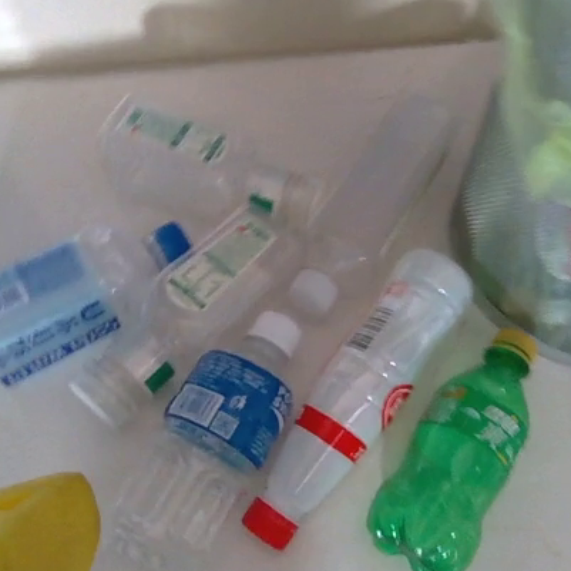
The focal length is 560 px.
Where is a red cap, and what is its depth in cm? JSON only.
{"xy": [271, 523], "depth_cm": 30.7}
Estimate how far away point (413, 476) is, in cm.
30.6
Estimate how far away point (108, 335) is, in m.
0.358
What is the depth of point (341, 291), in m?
0.380
